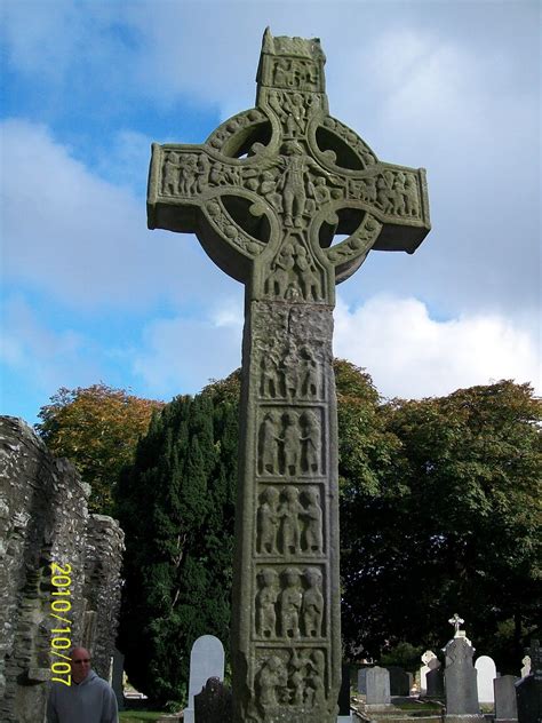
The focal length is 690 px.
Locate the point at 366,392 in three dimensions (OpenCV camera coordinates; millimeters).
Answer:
(3566, 1174, 25766)

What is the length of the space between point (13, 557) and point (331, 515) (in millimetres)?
4133

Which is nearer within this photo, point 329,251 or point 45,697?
point 329,251

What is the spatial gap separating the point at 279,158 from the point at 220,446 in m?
15.1

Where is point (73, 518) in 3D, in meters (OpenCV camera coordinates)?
(-2.66, 2.12, 9.32)

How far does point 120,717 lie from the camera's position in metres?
15.1

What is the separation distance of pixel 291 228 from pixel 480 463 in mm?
19107

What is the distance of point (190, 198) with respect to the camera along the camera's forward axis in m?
4.87

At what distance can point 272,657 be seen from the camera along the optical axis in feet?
12.5

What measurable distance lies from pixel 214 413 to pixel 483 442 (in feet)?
29.7

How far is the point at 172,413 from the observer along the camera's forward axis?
65.8ft

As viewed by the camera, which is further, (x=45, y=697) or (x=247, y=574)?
(x=45, y=697)

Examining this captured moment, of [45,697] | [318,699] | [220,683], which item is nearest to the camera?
[318,699]

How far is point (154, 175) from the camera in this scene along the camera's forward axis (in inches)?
195

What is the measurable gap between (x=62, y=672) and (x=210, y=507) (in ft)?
37.0

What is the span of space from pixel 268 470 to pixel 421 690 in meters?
25.7

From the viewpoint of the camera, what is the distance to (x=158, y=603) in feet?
55.3

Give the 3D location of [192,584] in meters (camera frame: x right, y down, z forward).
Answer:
(-1.93, 5.49, 17.03)

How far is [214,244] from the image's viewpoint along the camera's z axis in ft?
16.1

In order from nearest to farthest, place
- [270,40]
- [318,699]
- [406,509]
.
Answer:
1. [318,699]
2. [270,40]
3. [406,509]

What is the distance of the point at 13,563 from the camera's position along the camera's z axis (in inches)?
273

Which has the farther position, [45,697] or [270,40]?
[45,697]

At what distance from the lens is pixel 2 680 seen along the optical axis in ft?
21.4
